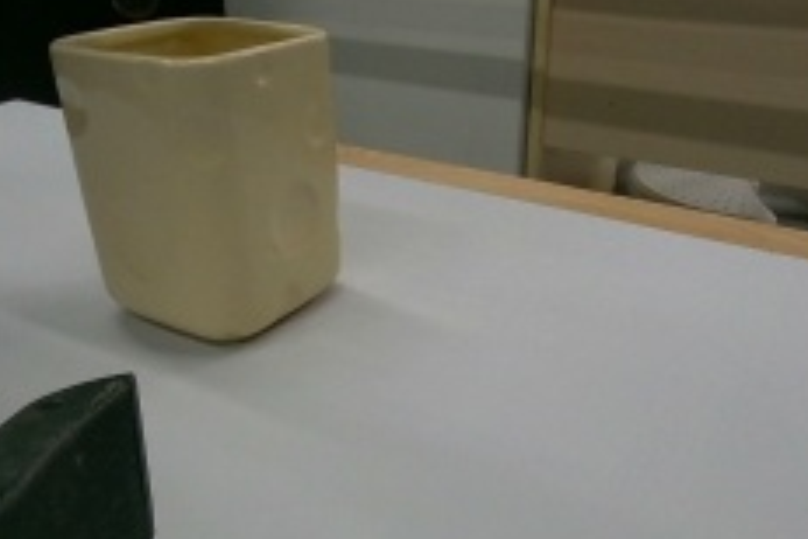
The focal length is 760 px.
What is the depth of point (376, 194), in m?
0.450
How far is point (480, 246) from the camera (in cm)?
38.3
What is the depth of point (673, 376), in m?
0.283
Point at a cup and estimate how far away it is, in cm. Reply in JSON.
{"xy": [197, 96], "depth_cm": 24.6}
